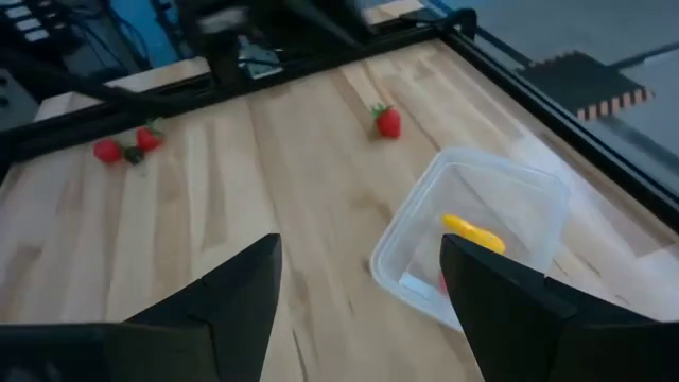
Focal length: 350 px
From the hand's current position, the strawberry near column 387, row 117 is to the right.
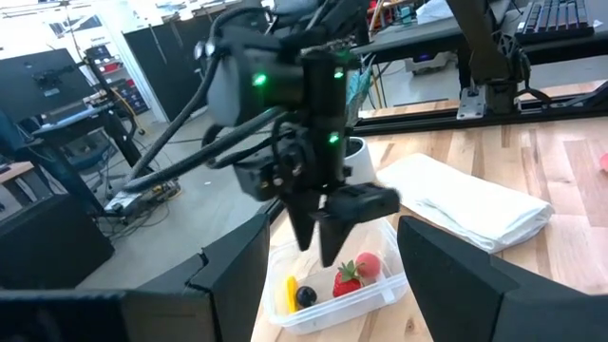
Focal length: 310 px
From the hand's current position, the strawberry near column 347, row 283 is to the right.
